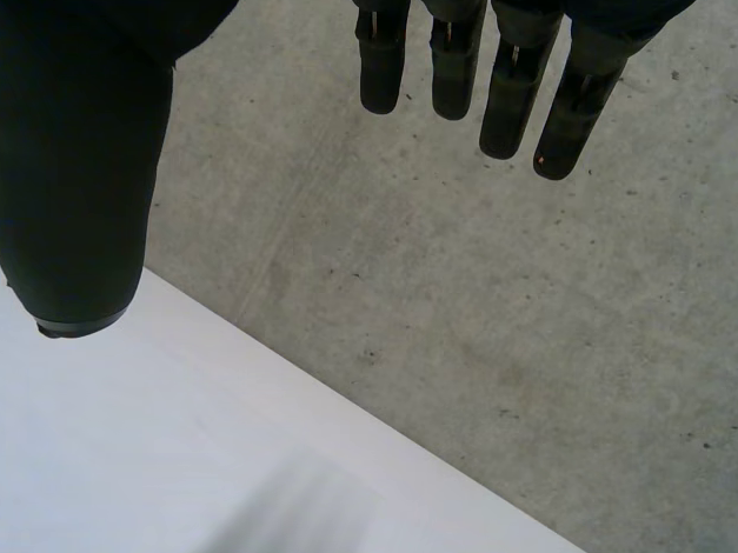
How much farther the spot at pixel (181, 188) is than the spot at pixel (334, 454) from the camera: 20.5 cm.
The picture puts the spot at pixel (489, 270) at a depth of 64.1 cm.
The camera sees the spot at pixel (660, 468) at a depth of 60.9 cm.
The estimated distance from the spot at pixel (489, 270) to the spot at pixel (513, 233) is 5.9 cm.
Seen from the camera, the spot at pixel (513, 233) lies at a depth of 63.1 cm.
